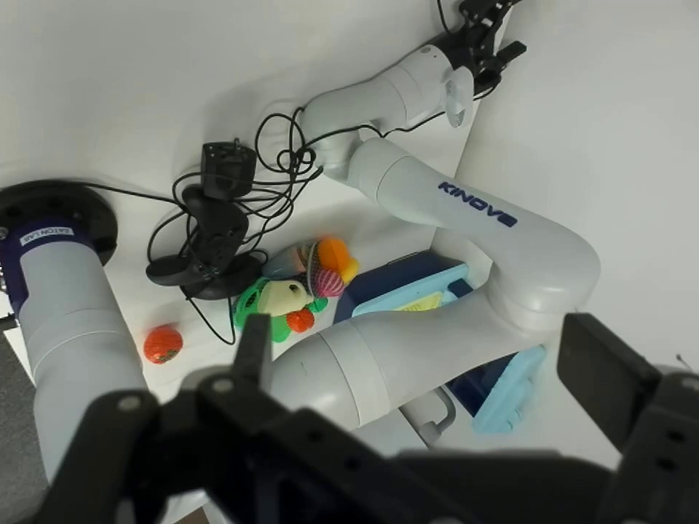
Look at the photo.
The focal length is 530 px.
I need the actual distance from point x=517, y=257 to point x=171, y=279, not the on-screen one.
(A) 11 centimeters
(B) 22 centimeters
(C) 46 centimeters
(C)
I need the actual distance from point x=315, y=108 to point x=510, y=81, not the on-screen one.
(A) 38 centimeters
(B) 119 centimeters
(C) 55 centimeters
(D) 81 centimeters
(A)
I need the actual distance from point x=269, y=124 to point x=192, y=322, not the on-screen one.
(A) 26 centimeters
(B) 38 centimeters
(B)
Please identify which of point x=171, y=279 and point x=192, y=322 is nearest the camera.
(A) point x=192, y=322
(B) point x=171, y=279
(B)
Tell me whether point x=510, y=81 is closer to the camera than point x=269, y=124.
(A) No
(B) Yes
(A)
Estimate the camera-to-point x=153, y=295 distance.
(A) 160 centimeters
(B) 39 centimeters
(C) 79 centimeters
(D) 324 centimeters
(C)
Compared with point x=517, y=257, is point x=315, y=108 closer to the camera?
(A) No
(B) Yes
(A)
